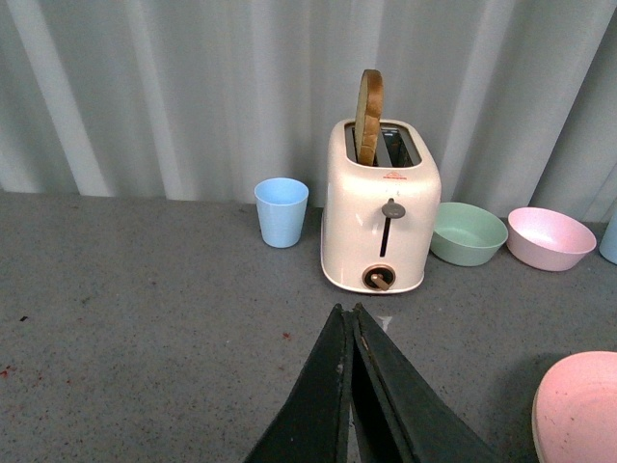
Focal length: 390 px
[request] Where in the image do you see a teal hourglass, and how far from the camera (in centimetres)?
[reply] no teal hourglass in this image
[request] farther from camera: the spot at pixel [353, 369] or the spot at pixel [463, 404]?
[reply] the spot at pixel [463, 404]
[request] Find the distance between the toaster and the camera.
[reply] about 42.7 cm
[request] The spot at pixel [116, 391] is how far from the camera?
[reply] about 37.9 cm
